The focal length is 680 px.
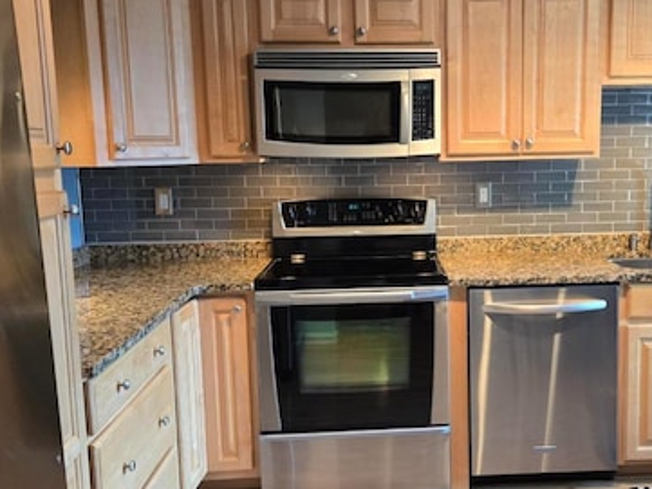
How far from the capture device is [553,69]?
2913 mm

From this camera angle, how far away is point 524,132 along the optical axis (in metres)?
2.97

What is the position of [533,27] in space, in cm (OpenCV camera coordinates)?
(90, -94, 290)

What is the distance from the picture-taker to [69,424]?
1649 millimetres

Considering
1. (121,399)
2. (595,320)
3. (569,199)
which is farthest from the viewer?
(569,199)

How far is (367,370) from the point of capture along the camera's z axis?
2838 mm

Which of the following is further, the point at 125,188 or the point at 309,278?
the point at 125,188

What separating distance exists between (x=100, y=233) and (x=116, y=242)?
0.08 meters

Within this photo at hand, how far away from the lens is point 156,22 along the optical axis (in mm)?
2880

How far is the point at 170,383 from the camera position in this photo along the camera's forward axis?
250 cm

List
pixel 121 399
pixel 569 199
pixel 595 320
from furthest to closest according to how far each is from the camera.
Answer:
pixel 569 199
pixel 595 320
pixel 121 399

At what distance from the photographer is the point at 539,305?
2731mm

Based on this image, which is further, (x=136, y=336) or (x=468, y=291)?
(x=468, y=291)

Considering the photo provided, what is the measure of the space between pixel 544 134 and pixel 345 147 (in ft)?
2.90

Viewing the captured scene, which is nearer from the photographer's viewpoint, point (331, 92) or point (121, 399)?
point (121, 399)

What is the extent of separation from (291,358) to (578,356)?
1.20 meters

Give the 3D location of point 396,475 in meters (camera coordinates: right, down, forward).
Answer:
(0.30, 0.98, 2.88)

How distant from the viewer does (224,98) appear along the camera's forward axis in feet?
9.98

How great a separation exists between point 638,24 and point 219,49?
182 centimetres

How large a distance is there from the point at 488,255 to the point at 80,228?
193 centimetres

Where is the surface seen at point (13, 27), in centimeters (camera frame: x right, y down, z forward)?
(-54, -38, 128)

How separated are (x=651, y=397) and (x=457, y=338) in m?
0.88

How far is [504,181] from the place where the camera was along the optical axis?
3.26 meters
